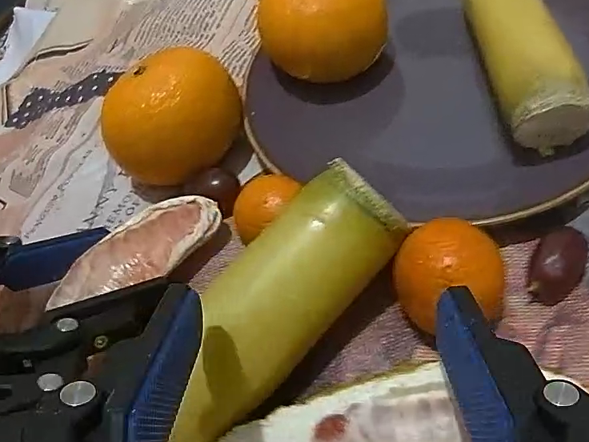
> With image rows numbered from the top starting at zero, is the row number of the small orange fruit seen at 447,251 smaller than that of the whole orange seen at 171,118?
no
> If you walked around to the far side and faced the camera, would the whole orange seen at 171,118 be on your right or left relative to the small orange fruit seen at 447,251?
right
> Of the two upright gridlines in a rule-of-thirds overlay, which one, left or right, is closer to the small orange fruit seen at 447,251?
right
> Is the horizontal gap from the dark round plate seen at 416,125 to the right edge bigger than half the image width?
no
